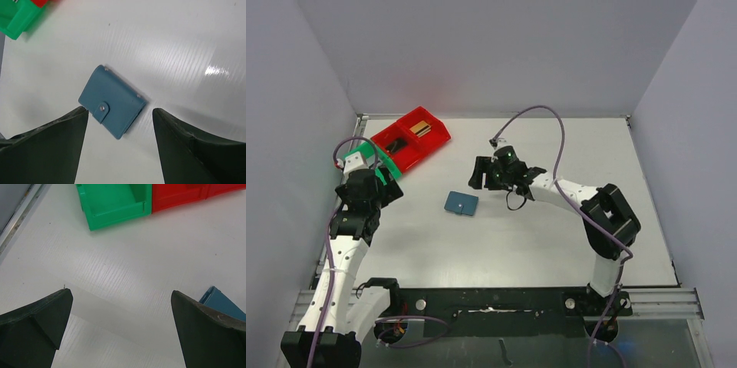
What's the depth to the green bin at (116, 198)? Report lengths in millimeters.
344 mm
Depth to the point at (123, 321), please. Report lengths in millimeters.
323 mm
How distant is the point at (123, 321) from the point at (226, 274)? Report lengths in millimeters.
240 mm
